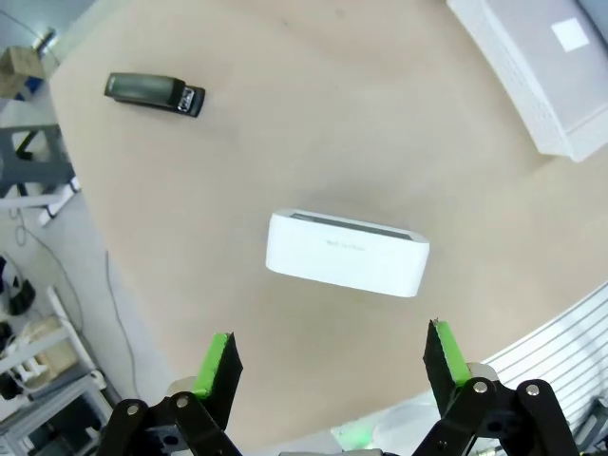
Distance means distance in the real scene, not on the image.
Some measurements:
- How far would I have to move to get from pixel 527,262 to pixel 327,79 in a straight line?
- 11.3 inches
- What is the depth value of pixel 289,173?
- 13.3 inches
- Give an estimate of the distance between pixel 83,154 and pixel 317,97.
- 12.0 inches
- Depth of pixel 83,154 from the viewer?
- 14.3 inches
